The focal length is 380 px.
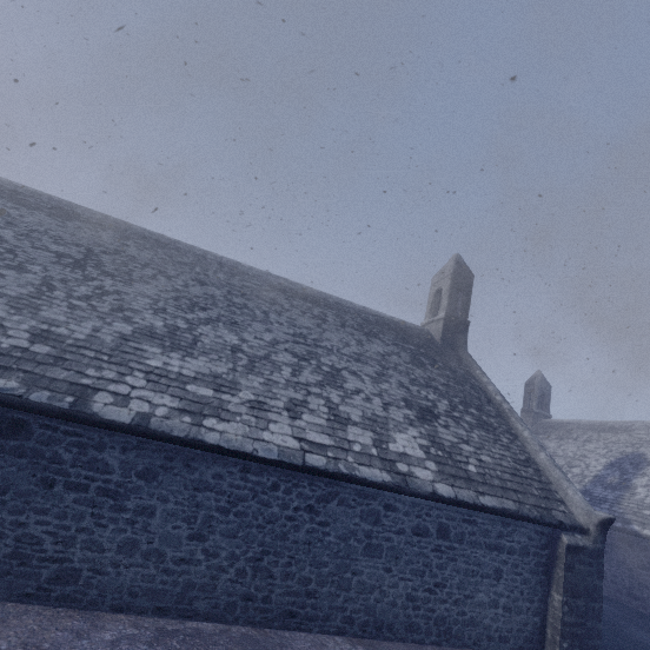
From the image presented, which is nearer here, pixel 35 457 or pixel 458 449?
pixel 35 457

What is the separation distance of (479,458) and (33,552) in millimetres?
9431

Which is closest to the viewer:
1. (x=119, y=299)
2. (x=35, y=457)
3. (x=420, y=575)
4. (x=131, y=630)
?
(x=131, y=630)

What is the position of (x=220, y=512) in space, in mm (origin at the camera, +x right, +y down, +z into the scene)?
(-1882, 3430, 6722)

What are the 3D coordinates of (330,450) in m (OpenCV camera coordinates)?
(0.12, 2.66, 7.79)

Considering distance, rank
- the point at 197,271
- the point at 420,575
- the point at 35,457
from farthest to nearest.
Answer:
1. the point at 197,271
2. the point at 420,575
3. the point at 35,457

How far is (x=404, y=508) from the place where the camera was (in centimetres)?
777

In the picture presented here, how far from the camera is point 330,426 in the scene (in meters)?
8.44

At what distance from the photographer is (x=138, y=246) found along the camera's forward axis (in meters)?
12.8

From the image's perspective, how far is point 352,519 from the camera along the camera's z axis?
291 inches

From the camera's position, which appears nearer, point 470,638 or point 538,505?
point 470,638

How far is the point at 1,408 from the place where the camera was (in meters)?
6.16

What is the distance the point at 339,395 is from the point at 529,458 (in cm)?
599

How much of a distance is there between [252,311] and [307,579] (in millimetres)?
7297

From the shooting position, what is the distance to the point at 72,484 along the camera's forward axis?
6.17 meters

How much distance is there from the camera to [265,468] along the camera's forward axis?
23.5 feet

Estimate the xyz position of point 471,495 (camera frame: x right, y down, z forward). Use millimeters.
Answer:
(3330, 3875, 8271)

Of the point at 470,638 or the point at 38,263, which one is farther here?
the point at 38,263

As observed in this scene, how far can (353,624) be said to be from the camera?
6949 mm

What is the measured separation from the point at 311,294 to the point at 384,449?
25.4 ft

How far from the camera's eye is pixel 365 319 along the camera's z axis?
1476cm

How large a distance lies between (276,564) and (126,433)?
3.60 metres

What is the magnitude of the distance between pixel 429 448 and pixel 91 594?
7243 millimetres
